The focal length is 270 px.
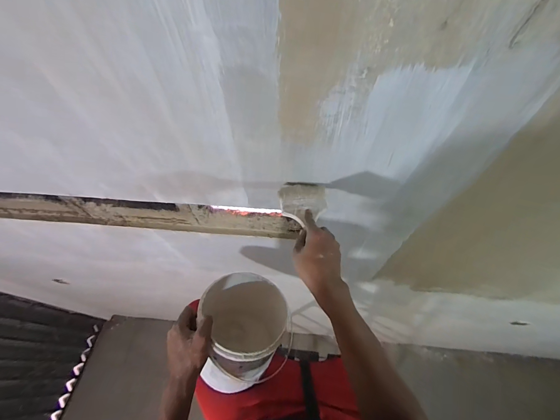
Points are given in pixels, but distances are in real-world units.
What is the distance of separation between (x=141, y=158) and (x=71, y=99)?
0.512ft

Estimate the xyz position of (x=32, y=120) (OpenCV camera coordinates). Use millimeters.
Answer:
(-485, -175, 531)

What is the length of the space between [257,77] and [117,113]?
267mm

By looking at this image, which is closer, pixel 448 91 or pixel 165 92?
pixel 448 91

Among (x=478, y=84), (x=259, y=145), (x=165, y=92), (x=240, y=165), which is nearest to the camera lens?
(x=478, y=84)

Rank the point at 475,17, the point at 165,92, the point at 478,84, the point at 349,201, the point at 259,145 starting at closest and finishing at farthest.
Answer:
the point at 475,17 < the point at 478,84 < the point at 165,92 < the point at 259,145 < the point at 349,201

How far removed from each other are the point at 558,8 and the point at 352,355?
0.487 metres

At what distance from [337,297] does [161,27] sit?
43.8cm

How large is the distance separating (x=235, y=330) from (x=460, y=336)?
76.01 inches

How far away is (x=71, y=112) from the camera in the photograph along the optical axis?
486 mm

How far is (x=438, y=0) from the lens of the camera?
29.6cm

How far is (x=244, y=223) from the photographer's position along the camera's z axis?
0.854 meters

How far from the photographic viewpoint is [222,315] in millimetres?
669

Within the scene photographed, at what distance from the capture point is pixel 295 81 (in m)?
0.390

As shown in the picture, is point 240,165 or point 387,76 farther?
point 240,165

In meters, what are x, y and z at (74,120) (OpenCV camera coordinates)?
(-0.379, -0.166, 0.502)

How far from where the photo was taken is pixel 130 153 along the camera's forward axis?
1.897 ft

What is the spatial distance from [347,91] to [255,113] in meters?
0.150

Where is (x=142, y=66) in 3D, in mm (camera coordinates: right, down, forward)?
(-199, -208, 393)

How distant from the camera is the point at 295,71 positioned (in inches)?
14.89

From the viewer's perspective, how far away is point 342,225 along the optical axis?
0.757 metres

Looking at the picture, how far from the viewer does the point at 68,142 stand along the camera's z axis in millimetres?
580

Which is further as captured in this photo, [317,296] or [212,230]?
[212,230]
